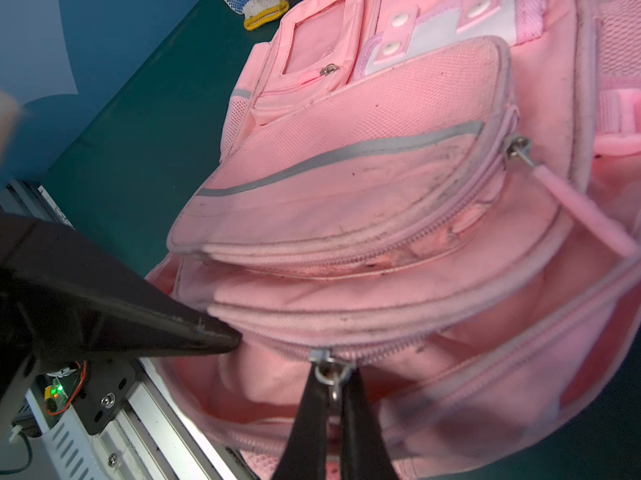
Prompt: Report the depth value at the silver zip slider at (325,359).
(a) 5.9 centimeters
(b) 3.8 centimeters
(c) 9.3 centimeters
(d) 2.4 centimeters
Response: c

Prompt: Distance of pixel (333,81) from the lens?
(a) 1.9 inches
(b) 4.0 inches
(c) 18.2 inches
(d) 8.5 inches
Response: d

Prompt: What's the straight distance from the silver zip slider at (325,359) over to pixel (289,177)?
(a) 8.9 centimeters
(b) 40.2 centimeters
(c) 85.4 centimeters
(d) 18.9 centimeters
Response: a

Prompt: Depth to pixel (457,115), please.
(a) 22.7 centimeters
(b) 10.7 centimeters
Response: b

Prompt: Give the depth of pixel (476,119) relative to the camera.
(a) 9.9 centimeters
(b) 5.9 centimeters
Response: a

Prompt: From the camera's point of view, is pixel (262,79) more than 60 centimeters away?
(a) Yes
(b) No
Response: b

